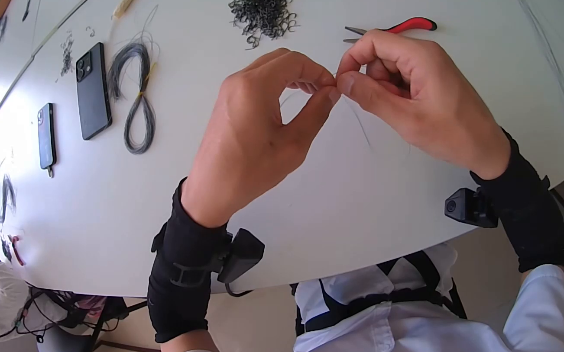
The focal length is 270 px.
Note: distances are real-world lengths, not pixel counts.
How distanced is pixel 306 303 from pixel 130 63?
0.523 metres

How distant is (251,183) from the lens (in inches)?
6.72

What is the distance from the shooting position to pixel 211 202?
17.3 centimetres

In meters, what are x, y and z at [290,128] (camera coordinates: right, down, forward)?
(0.006, -0.032, 0.176)

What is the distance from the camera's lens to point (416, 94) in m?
0.156

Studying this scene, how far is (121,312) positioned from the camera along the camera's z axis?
2.642ft

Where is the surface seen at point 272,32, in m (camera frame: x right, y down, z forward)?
(-0.010, -0.175, 0.292)

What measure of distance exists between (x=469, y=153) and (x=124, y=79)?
44.2 centimetres

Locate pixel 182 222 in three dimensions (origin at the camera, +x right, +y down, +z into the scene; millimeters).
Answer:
(-72, 34, 183)

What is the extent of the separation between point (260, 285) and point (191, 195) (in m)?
0.199

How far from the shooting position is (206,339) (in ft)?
0.912

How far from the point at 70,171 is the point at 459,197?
61.0 centimetres

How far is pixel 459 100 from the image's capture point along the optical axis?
0.135 metres

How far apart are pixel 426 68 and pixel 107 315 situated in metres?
1.145

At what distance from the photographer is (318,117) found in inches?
7.26

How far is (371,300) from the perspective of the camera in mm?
392

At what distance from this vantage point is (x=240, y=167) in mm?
164
